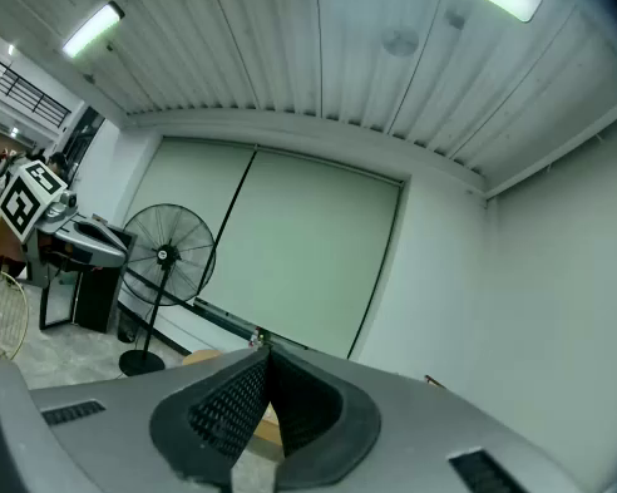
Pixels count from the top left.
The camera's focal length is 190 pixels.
Question: whether the surface at (114, 374) is farther from the viewer than the surface at (222, 295)
Yes or no?
Answer: No

Question: whether the surface at (102, 299) is farther from the viewer than the surface at (127, 109)
Yes or no?
Answer: No

Question: whether the surface at (216, 340) is farther from the viewer than the surface at (361, 187)
Yes or no?
Answer: No

Question: Kindly provide the distance between the surface at (127, 109) and the surface at (102, 299). Report lengths in meters. Roughly is fine.
Answer: Approximately 3.3 m

Question: Checking: how far is the surface at (216, 340) from the surface at (348, 211) in meters? Roughly is fine.
Answer: Approximately 1.9 m

